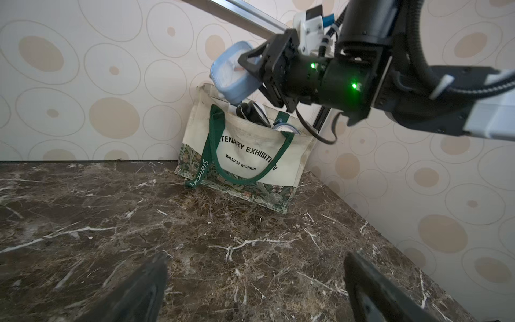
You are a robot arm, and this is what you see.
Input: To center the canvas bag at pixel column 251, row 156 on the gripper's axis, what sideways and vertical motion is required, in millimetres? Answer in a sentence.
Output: To line the gripper up with the canvas bag at pixel column 251, row 156 in its own frame, it should move 9 millimetres to the left and 91 millimetres down.
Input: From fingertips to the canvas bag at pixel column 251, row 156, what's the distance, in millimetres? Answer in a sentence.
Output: Distance from the claw tips to the canvas bag at pixel column 251, row 156 is estimated at 328 millimetres.
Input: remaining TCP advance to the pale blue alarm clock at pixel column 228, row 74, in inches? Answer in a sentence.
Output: Ignoring sideways offset, the pale blue alarm clock at pixel column 228, row 74 is ahead of the fingertips along the gripper's axis by 10.0 inches.
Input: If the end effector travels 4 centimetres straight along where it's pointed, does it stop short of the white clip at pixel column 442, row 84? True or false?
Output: true
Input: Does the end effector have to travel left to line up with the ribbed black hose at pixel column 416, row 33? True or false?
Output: false
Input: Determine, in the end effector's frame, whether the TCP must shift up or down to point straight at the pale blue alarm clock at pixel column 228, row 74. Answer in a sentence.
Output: To aim directly at the pale blue alarm clock at pixel column 228, row 74, the end effector must shift, in its own frame, up.
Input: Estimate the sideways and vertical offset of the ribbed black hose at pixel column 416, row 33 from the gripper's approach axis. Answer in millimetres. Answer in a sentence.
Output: Aligning the claw with the ribbed black hose at pixel column 416, row 33 in the tool frame takes 152 millimetres to the right and 112 millimetres up.
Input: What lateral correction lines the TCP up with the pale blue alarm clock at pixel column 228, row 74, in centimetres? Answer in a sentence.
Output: The side offset from the fingertips to the pale blue alarm clock at pixel column 228, row 74 works out to 4.2 centimetres to the left.
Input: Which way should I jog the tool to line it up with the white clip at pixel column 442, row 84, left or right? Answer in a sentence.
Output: Aligning the TCP with the white clip at pixel column 442, row 84 requires a shift to the right.
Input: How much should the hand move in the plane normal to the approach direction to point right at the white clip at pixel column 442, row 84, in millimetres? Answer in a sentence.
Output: Aligning the claw with the white clip at pixel column 442, row 84 in the gripper frame takes 166 millimetres to the right and 73 millimetres up.
